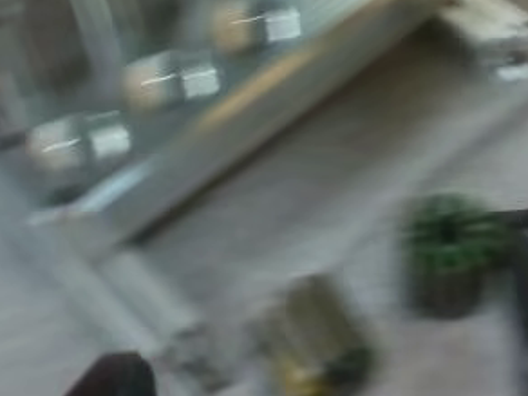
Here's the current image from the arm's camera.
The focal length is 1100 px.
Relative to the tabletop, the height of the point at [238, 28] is 5.4 cm.
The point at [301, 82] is 3.6 cm above the tabletop.
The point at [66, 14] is 5.5 cm above the tabletop.
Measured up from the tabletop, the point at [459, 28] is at 1.8 cm.
